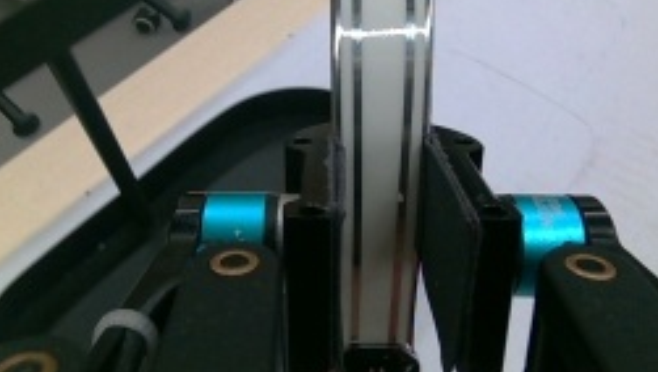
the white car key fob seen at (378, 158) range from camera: 9.9 cm
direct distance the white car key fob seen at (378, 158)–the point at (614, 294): 4.5 cm
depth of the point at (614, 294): 6.6 cm
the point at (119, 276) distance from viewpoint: 34.7 cm
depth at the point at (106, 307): 33.7 cm
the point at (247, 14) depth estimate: 49.8 cm
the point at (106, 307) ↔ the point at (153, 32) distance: 117.6 cm
